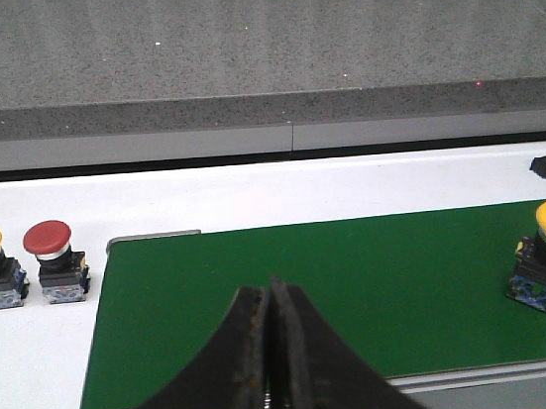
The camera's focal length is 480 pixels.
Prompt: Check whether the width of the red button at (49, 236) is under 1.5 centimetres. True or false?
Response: False

